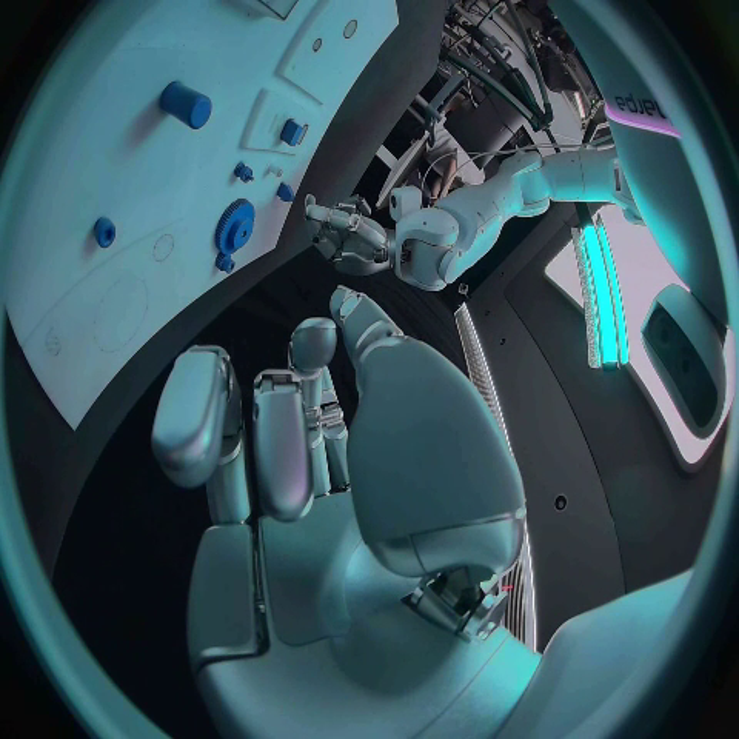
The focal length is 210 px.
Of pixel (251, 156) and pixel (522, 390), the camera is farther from pixel (522, 390).
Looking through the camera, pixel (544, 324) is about 1.5 m away.
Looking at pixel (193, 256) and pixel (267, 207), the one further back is pixel (267, 207).
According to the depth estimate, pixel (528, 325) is 1.6 m from the camera.
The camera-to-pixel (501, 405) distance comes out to 1.5 m.
